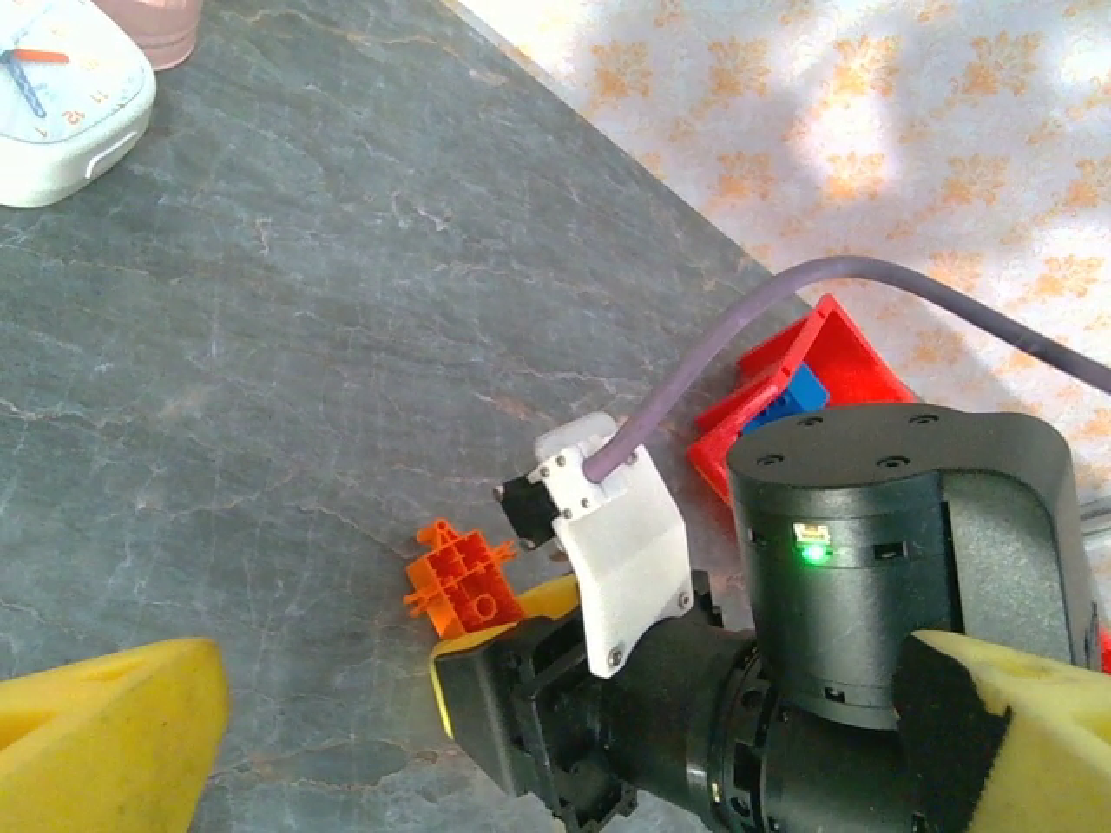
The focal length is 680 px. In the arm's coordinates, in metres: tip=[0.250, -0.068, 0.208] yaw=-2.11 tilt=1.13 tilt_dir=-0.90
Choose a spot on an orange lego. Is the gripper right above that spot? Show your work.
Orange lego: pixel (460, 589)
Spot straight below the gripper: (216, 769)
Error right in the picture ~ 0.078 m
Error up in the picture ~ 0.072 m
Picture right, in the arm's axes = (cos(yaw), sin(yaw)) = (cos(-2.11), sin(-2.11)) = (-0.513, -0.858)
Picture up, in the arm's axes = (-sin(yaw), cos(yaw)) = (0.858, -0.513)
Move = error right * picture right + error up * picture up = 0.078 * (-0.513, -0.858) + 0.072 * (0.858, -0.513) = (0.022, -0.104) m
Goal = tip + move = (0.250, -0.068) + (0.022, -0.104) = (0.272, -0.172) m
Distance to move = sqrt(0.022**2 + (-0.104)**2) = 0.106 m
Lined up (within 0.02 m)? 0.106 >= 0.02, so no
